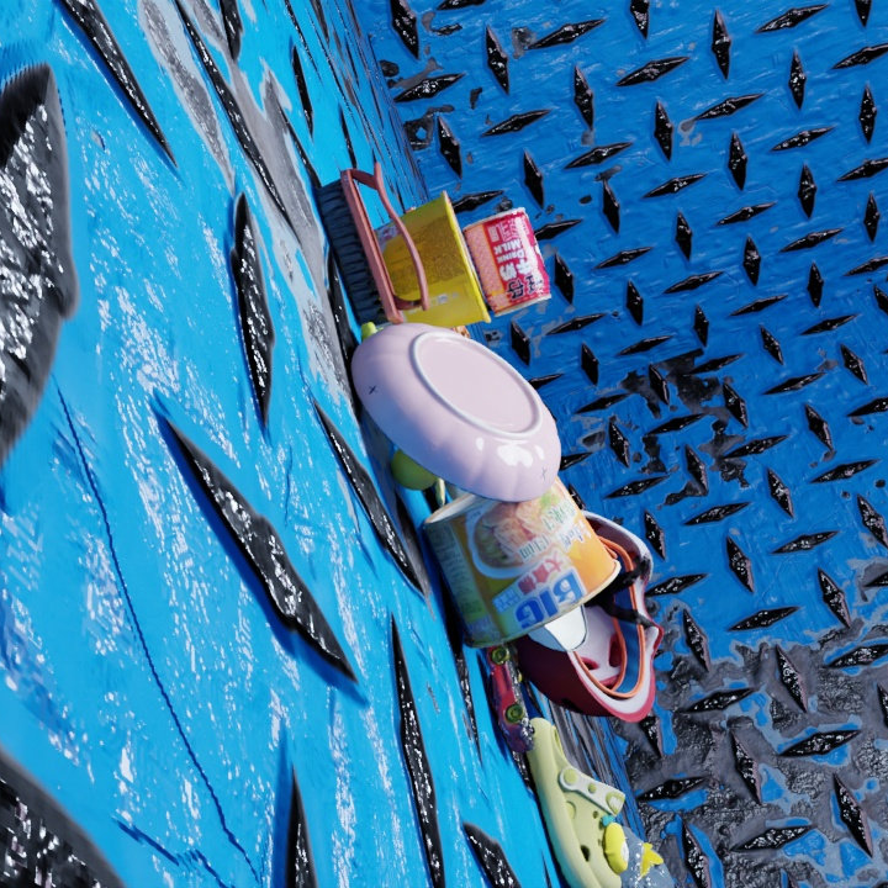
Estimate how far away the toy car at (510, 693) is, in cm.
101.2
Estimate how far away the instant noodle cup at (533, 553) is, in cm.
96.5
